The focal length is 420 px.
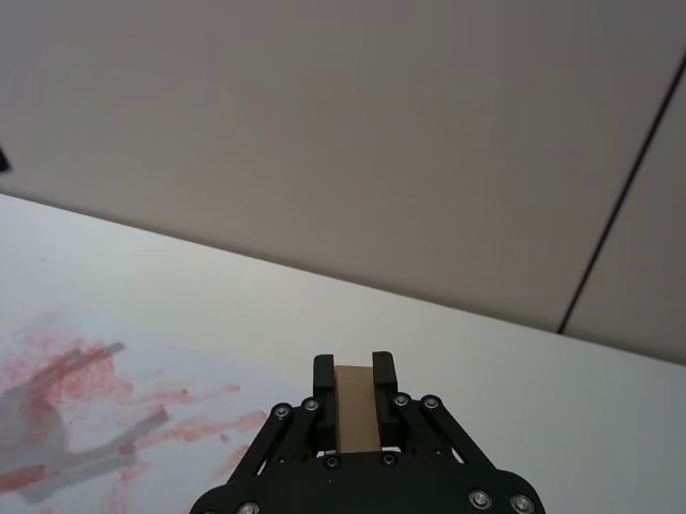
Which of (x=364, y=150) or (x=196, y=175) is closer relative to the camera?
(x=364, y=150)

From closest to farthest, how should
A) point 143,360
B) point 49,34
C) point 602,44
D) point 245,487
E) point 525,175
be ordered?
point 245,487, point 602,44, point 525,175, point 143,360, point 49,34

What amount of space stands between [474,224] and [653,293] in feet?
0.48

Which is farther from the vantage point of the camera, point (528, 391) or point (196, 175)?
point (196, 175)

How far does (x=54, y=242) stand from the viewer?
0.46 m

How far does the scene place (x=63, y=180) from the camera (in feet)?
1.64

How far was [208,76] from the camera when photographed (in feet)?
1.18

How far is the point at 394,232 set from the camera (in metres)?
0.38

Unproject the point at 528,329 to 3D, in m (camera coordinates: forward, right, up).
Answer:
(0.378, 0.168, -0.065)

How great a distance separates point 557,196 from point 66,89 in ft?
1.54

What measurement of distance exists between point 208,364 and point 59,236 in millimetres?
270

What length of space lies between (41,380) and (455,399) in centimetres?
31.5

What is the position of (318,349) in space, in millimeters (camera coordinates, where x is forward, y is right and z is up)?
(357, -19, -78)

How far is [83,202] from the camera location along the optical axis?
1.674 ft

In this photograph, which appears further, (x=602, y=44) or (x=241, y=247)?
(x=241, y=247)

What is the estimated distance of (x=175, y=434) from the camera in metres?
0.29

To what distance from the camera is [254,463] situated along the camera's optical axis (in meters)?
0.12

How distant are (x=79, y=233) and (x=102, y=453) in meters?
0.29

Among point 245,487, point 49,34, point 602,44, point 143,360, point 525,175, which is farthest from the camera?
point 49,34

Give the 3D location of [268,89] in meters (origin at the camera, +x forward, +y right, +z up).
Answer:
(0.347, -0.060, 0.139)

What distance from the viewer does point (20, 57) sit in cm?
41.9

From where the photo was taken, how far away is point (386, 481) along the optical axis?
10.2cm

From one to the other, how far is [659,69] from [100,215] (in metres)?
0.56
